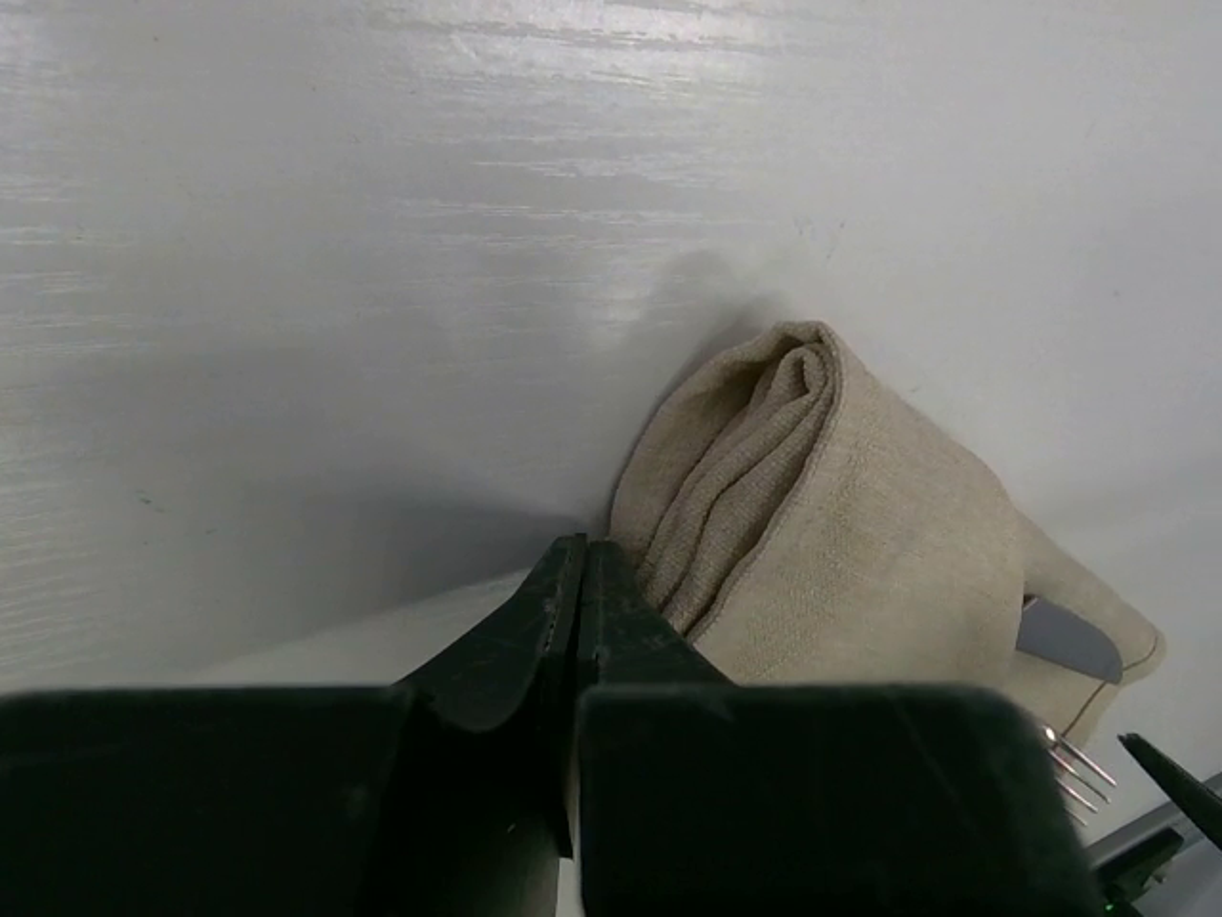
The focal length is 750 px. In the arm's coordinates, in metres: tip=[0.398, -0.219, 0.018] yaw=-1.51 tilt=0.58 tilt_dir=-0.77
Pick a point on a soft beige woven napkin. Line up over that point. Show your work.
Soft beige woven napkin: at (812, 533)
Going straight down, the gripper lands at: (585, 548)
Gap right in the image ≈ 0.032 m
Gap up in the image ≈ 0.011 m
Image right, in the arm's axes = (cos(yaw), sin(yaw)) = (cos(-1.51), sin(-1.51)) = (0.061, -0.998)
Image up, in the arm's axes = (-sin(yaw), cos(yaw)) = (0.998, 0.061)
Move = gap right · image right + gap up · image up = 0.032 · (0.061, -0.998) + 0.011 · (0.998, 0.061) = (0.013, -0.031) m
New position = tip + move = (0.398, -0.219) + (0.013, -0.031) = (0.411, -0.250) m
Length of the move = √(0.013² + (-0.031)²) = 0.034 m
Lined up already (within 0.02 m)? 0.034 ≥ 0.02, so no
